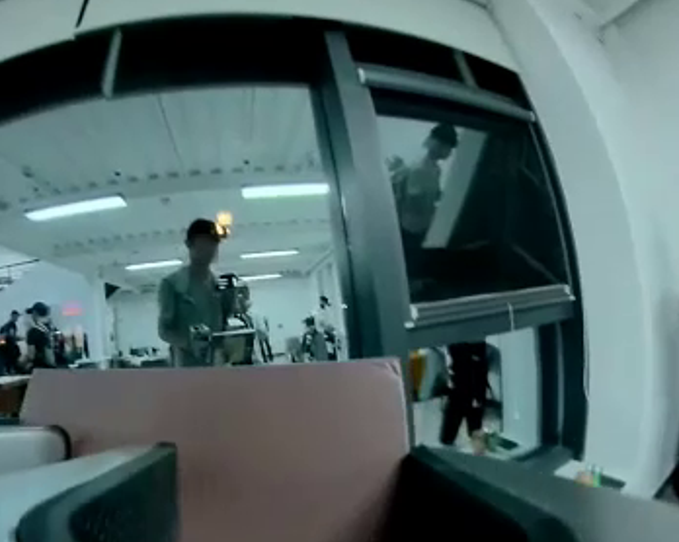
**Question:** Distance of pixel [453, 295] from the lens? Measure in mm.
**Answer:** 875

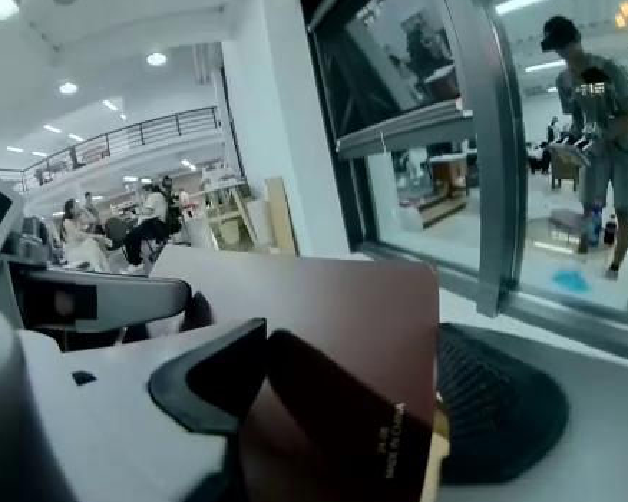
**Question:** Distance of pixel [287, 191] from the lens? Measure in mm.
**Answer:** 1374

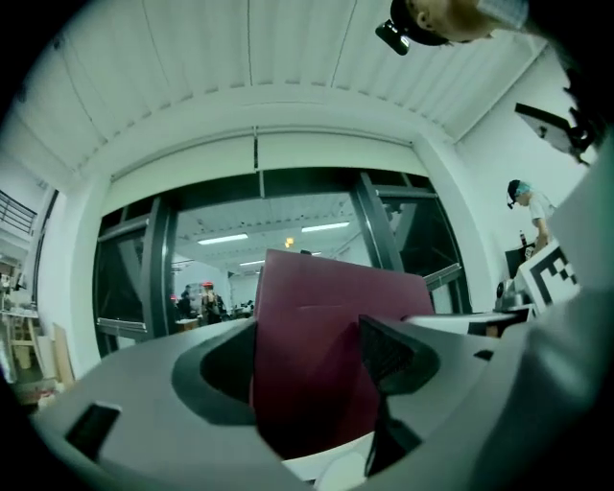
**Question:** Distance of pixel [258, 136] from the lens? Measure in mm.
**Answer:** 912

